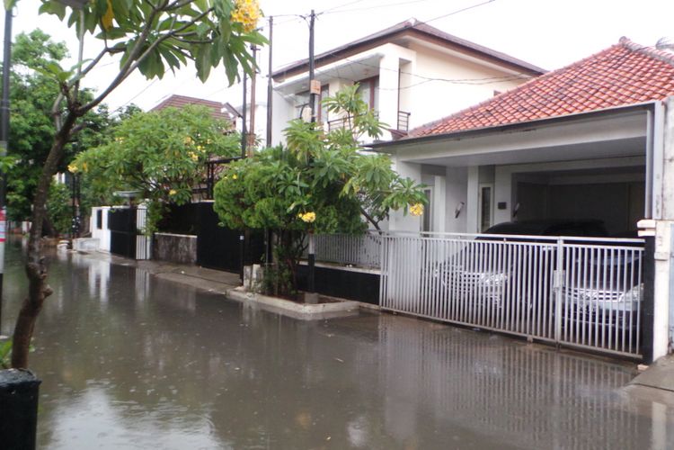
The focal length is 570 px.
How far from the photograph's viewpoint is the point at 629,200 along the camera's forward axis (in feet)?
44.9

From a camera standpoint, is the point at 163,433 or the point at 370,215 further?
the point at 370,215

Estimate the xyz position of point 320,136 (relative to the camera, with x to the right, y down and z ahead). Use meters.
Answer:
(-0.32, -1.68, 10.76)

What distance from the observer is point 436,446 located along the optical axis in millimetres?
4738

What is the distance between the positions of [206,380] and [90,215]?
29575mm

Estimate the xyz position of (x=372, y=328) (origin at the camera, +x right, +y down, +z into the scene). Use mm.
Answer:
(612, 1773, 9750)

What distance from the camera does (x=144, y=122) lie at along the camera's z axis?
19109mm

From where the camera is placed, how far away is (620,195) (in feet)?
45.4

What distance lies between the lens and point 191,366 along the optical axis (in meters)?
7.09

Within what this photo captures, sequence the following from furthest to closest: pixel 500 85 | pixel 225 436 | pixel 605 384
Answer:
pixel 500 85 → pixel 605 384 → pixel 225 436

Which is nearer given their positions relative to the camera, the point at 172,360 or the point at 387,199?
the point at 172,360

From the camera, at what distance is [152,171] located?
18.0 m

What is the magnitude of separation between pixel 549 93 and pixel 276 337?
7.45 metres

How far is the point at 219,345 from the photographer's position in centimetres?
830

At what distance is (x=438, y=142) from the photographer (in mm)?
10953

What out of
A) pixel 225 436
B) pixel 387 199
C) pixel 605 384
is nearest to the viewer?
pixel 225 436

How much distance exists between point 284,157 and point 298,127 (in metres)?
0.95

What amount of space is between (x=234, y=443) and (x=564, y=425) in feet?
10.0

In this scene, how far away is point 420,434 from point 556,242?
203 inches

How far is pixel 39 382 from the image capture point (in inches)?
140

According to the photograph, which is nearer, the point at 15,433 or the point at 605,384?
the point at 15,433

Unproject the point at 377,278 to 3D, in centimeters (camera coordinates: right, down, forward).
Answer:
(82, 108, 1140)

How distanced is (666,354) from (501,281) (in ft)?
8.31
